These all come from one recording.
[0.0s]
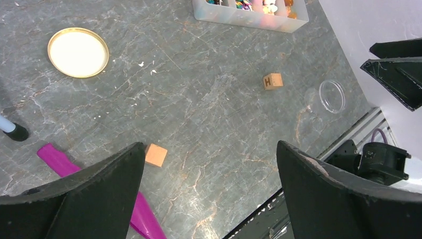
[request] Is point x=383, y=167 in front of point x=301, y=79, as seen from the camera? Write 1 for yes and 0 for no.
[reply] 1
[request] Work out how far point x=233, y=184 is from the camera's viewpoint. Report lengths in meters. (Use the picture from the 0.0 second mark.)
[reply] ~0.449 m
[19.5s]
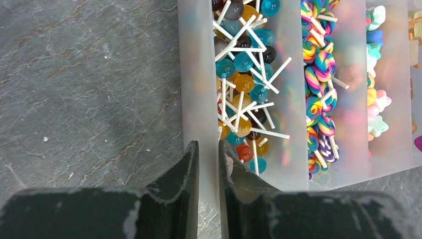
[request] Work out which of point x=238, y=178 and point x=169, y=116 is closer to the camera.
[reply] point x=238, y=178
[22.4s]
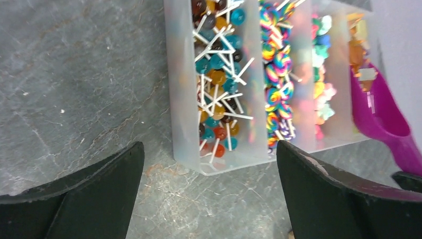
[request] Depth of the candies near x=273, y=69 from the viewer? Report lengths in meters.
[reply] ~0.238 m
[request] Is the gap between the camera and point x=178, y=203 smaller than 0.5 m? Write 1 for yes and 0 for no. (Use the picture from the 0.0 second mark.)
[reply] 1
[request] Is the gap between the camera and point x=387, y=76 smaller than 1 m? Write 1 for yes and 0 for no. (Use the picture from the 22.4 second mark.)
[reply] 1
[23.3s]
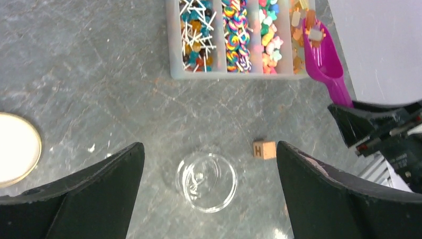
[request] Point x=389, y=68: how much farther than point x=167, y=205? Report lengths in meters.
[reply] ~0.182 m
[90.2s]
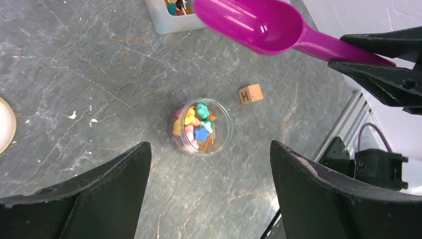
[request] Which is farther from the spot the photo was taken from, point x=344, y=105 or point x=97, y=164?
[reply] point x=344, y=105
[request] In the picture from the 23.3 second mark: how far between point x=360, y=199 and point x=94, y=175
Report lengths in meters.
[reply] ~0.091 m
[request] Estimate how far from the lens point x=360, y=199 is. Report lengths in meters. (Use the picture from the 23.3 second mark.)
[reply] ~0.064 m
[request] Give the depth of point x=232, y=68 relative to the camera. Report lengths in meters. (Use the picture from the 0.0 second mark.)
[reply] ~0.502 m
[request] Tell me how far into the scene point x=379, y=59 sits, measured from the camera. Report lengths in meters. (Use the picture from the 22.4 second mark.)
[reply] ~0.430 m
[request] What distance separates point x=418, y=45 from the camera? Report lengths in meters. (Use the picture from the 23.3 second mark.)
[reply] ~0.483 m
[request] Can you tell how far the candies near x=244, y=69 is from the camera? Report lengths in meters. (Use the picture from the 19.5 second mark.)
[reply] ~0.158 m
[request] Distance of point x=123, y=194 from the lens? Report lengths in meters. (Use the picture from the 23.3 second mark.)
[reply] ~0.111 m
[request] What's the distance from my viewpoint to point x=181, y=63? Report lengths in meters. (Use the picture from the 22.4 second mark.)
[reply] ~0.187 m
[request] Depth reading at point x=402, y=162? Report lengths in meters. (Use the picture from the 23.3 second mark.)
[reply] ~0.303 m
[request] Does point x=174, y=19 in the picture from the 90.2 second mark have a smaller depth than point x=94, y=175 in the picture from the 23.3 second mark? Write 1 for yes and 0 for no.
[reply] 0
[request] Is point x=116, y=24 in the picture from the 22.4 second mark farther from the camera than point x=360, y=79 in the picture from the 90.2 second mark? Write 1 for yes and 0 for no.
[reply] 0
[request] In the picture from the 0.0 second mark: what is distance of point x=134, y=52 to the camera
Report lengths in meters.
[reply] ~0.413 m
